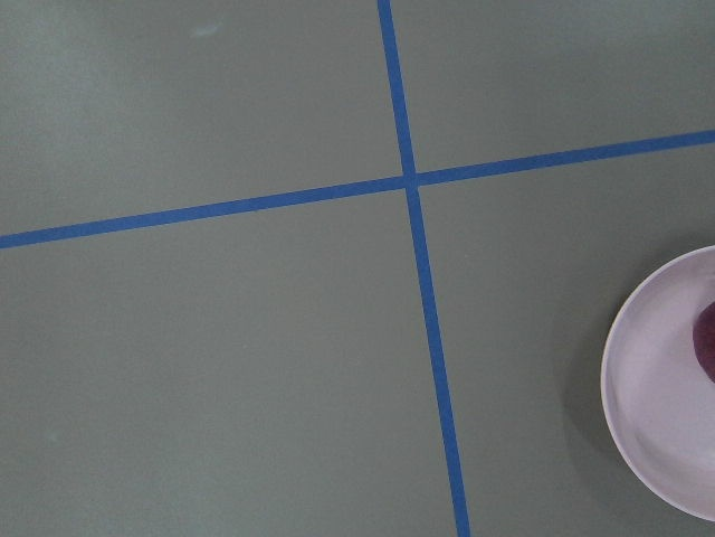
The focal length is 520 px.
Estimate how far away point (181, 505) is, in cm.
39.9
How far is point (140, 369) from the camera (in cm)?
40.3
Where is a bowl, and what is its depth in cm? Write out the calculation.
Location: (656, 388)
Edges: (658, 270), (658, 493)
Size in pixels = 493 - 270 = 223 px
True size ≈ 15.9 cm
Depth = focal length * true size / size in pixels = 520 * 15.9 / 223 = 37.1 cm
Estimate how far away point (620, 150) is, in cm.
40.4
